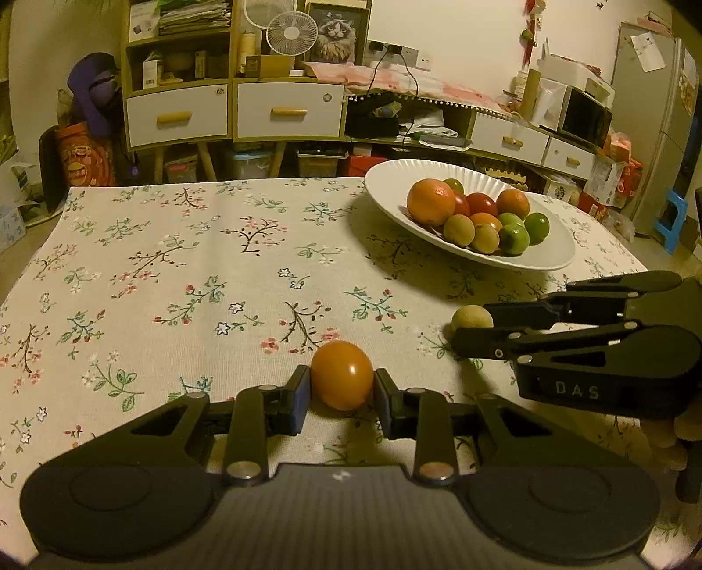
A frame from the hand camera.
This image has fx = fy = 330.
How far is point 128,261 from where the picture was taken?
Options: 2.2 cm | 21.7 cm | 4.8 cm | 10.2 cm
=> 21.7 cm
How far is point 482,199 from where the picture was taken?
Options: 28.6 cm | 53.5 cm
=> 28.6 cm
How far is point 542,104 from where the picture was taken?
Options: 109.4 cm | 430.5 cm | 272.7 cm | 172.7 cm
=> 109.4 cm
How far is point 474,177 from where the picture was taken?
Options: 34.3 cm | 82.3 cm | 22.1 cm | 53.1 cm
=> 34.3 cm
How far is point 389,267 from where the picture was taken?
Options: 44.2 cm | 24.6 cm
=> 24.6 cm
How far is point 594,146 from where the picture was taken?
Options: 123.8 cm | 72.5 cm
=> 123.8 cm
